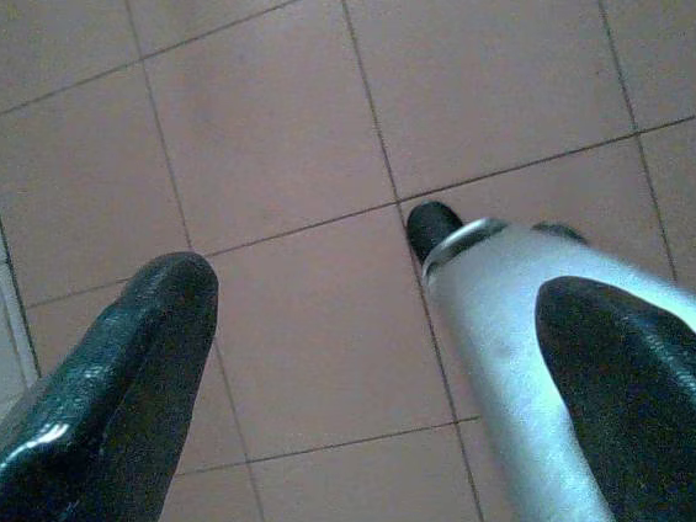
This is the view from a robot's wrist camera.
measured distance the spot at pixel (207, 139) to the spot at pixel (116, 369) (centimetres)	68
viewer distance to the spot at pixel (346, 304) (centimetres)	68
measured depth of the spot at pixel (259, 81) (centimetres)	67
